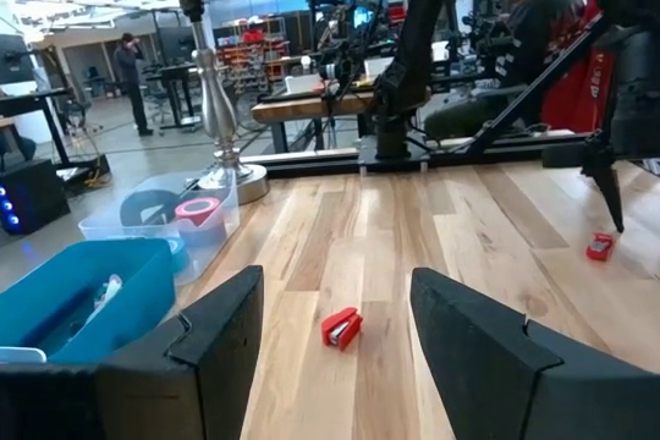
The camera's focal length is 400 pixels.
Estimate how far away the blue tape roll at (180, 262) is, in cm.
47.7
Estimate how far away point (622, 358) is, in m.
0.295
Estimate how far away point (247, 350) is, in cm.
8.7
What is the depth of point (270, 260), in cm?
50.5
